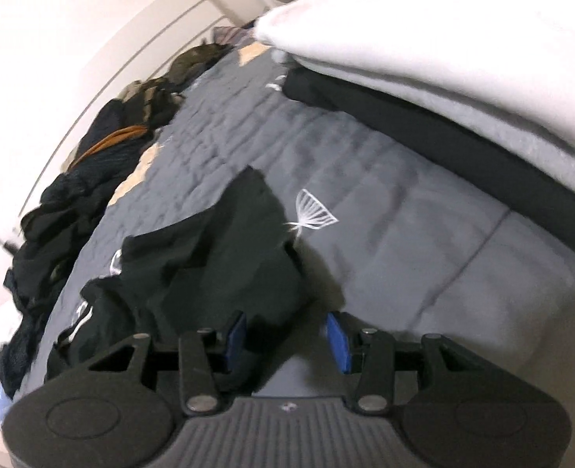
For this image, determine the depth of the spot at (178, 141). Tell me briefly.
Somewhere near 23.1 inches.

Is the spot at (399, 98) less than 3.2 inches from the camera? Write 1 for yes and 0 for no.
0

Identify whichever of the spot at (408, 12) and the spot at (52, 307) lies farther from the camera. Answer in a sentence.
The spot at (52, 307) is further away.

Which is farther from the spot the photo was taken from, the spot at (178, 176) or the spot at (198, 288)? Answer in a sentence.
The spot at (178, 176), it's more distant.

What is the depth value of the spot at (242, 48)? Answer in a sentence.
The depth is 33.6 inches.

Distance of the spot at (242, 48) relative to the spot at (408, 12)? Answer in a sentence.
They're about 36.4 inches apart.

